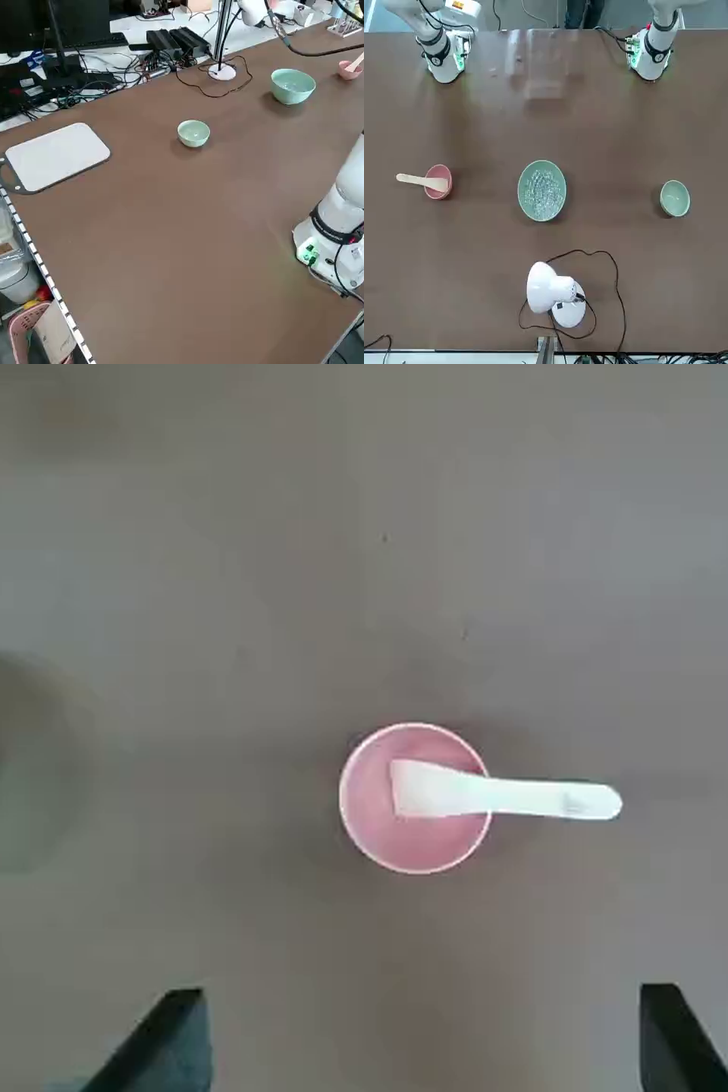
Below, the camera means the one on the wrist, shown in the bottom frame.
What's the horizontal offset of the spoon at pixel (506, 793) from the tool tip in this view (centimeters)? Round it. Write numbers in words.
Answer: right three centimetres
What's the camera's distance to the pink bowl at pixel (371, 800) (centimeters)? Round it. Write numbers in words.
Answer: sixty centimetres
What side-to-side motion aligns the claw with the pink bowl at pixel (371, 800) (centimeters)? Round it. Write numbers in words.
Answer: left seven centimetres
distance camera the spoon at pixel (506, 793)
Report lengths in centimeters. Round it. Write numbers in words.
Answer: fifty-five centimetres
